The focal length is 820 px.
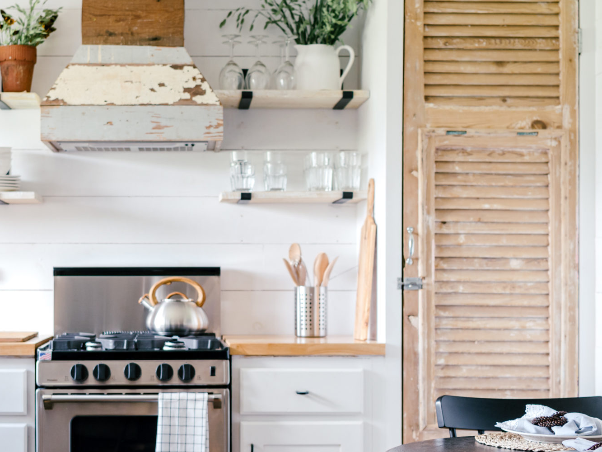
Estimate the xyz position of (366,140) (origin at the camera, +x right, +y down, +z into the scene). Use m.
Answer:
(0.24, -0.32, 3.15)

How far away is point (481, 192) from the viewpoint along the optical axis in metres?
2.86

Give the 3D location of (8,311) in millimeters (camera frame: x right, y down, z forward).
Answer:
(-1157, 337, 3120)

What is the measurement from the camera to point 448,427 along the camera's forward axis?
84.8 inches

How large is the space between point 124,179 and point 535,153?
4.99ft

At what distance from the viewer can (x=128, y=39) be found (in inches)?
116

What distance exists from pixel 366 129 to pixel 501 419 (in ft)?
4.40

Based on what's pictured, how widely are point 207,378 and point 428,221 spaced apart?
35.9 inches

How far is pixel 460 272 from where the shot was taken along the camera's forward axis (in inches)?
112

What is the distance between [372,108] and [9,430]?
1.70 meters

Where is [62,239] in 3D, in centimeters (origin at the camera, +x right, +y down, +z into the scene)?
(-95, 5, 316)

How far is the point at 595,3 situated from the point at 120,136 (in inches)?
65.5

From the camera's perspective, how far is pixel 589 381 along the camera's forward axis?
113 inches

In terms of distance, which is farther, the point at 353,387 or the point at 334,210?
the point at 334,210

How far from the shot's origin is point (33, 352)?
8.41 feet

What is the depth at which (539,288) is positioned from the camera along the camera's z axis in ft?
9.40

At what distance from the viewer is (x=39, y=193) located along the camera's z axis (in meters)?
3.15

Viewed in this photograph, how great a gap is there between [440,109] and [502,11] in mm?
391

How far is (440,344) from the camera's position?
111 inches

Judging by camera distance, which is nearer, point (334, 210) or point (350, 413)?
point (350, 413)
